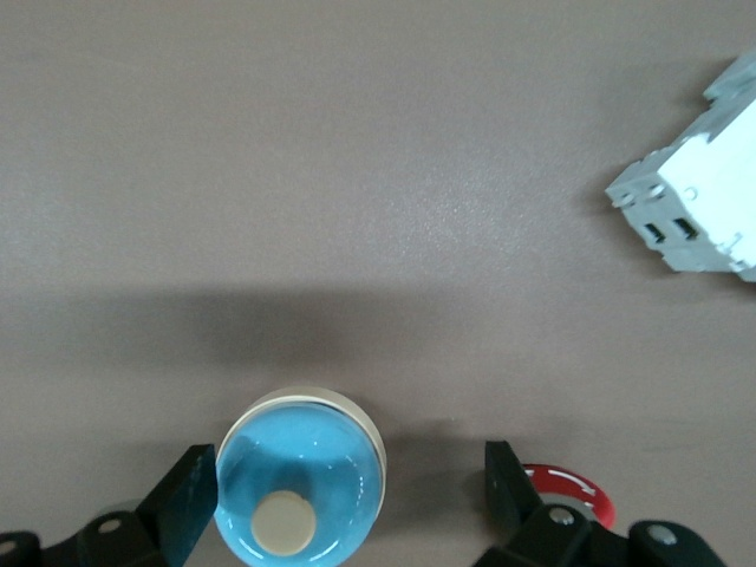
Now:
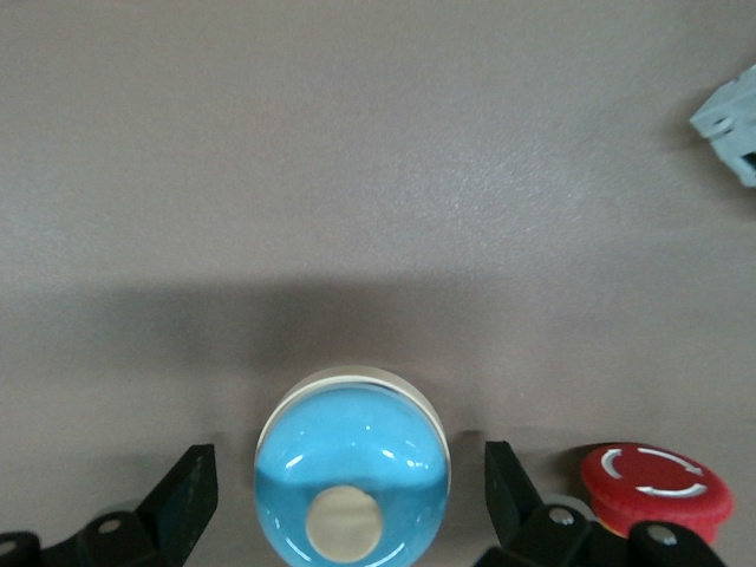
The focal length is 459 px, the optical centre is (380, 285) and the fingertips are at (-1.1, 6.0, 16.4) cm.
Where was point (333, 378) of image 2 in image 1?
[288, 397]
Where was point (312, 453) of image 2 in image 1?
[263, 461]
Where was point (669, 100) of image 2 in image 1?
[588, 173]
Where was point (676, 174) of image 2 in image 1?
[592, 235]
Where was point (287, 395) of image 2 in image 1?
[251, 406]
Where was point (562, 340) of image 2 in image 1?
[490, 374]
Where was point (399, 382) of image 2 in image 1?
[346, 403]
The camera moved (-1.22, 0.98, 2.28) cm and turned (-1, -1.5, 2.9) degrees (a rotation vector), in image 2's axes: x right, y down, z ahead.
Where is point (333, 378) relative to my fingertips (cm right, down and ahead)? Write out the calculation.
In image 1: (288, 397)
Lens distortion: small
Without the rotation = (288, 397) rotated by (1, 1.5, -2.9) degrees = (306, 392)
Disparity in x = 306 - 333 = -27 px
Pixels from centre = 306 - 380 = -74 px
Depth = (focal length · move right - pixels from centre · move ahead) / disparity = (459 · (-1.22) - (-74) · 2.28) / (-27) = (-559.98 - (-168.72)) / (-27) = -391.26 / (-27) = 14.5 cm
Right of the camera = (x - centre x) · depth / focal length = (333 - 380) · 14.5 / 459 = -1.5 cm
Down from the camera = (y - centre y) · depth / focal length = (378 - 285) · 14.5 / 459 = 2.9 cm
From the fingertips = (right, down, depth) - fingertips = (-1.5, 2.9, 14.5) - (-1.1, 6.0, 16.4) = (-0.4, -3.1, -1.9) cm
Between the fingers? no
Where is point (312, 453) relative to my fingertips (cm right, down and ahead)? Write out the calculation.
In image 1: (263, 461)
Lens distortion: small
Without the rotation = (263, 461) rotated by (1, 1.5, -2.9) degrees = (285, 456)
Disparity in x = 285 - 312 = -27 px
Pixels from centre = 285 - 380 = -95 px
Depth = (focal length · move right - pixels from centre · move ahead) / disparity = (459 · (-1.22) - (-95) · 2.28) / (-27) = (-559.98 - (-216.6)) / (-27) = -343.38 / (-27) = 12.7 cm
Right of the camera = (x - centre x) · depth / focal length = (312 - 380) · 12.7 / 459 = -1.9 cm
Down from the camera = (y - centre y) · depth / focal length = (453 - 285) · 12.7 / 459 = 4.6 cm
From the fingertips = (right, down, depth) - fingertips = (-1.9, 4.6, 12.7) - (-1.1, 6.0, 16.4) = (-0.8, -1.4, -3.7) cm
Between the fingers? maybe
